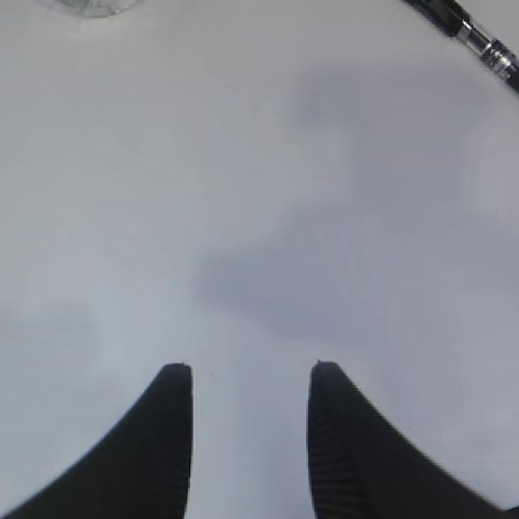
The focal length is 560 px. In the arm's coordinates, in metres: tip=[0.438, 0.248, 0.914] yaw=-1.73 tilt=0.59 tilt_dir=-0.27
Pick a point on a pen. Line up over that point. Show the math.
Pen: pixel (509, 69)
Spot straight below the gripper: (224, 393)
Offset right in the image ≈ 0.143 m
Offset up in the image ≈ 0.164 m
Image right, in the arm's axes = (cos(yaw), sin(yaw)) = (cos(-1.73), sin(-1.73)) = (-0.159, -0.987)
Image up, in the arm's axes = (-sin(yaw), cos(yaw)) = (0.987, -0.159)
Move = offset right × image right + offset up × image up = 0.143 × (-0.159, -0.987) + 0.164 × (0.987, -0.159) = (0.139, -0.167) m
Goal = tip + move = (0.438, 0.248) + (0.139, -0.167) = (0.577, 0.081) m
Length of the move = √(0.139² + (-0.167)²) = 0.217 m
Lined up before the move (within 0.02 m)? 0.217 ≥ 0.02, so no
